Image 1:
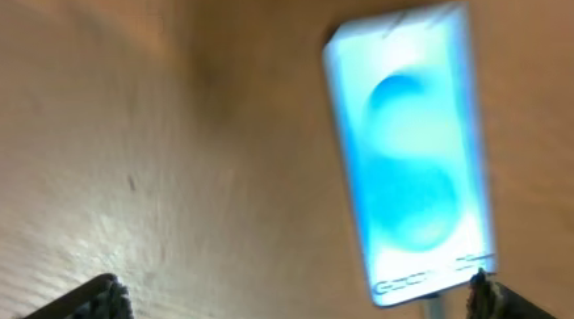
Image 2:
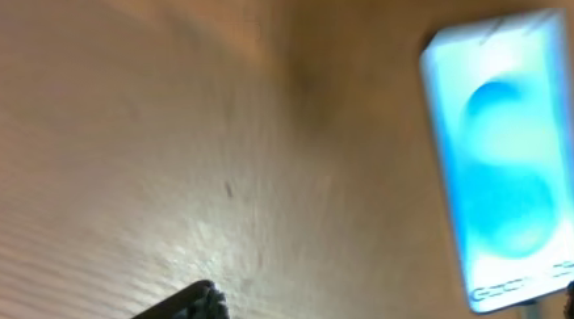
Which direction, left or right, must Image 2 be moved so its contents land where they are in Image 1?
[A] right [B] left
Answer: B
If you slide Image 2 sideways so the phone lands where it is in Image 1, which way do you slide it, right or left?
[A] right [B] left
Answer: B
